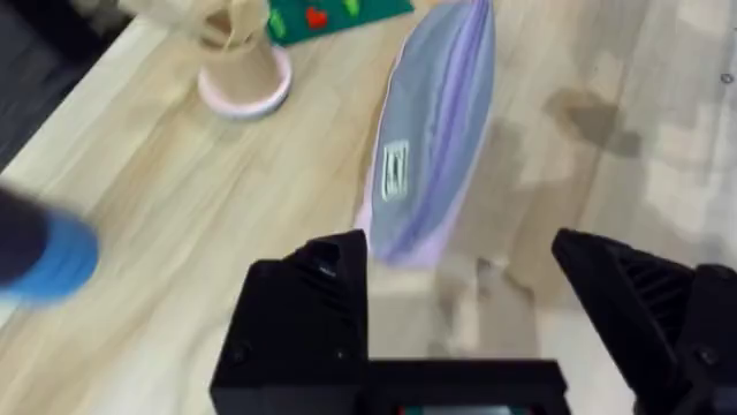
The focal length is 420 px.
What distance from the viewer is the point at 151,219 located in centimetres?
33.9

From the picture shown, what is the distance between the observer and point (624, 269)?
137mm

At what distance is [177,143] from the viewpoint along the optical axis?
1.184 ft

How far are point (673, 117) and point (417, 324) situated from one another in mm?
304

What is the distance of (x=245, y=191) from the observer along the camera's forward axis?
34.8cm

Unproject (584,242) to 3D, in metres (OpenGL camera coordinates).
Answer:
(0.084, -0.012, -0.160)

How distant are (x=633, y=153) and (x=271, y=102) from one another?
0.320 metres

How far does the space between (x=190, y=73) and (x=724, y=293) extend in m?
0.403

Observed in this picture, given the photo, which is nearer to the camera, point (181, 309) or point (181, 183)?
point (181, 309)

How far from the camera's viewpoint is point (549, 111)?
381 millimetres

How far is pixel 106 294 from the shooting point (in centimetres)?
31.9

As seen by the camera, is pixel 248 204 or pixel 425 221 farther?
pixel 248 204

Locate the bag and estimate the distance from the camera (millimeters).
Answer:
(433, 137), 267 millimeters

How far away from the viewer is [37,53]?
4.589 ft

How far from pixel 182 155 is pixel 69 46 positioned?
120.7 centimetres

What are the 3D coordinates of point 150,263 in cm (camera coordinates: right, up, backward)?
(-16.8, -4.0, -32.7)

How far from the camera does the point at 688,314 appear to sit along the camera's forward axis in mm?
113

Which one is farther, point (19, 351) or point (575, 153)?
point (575, 153)
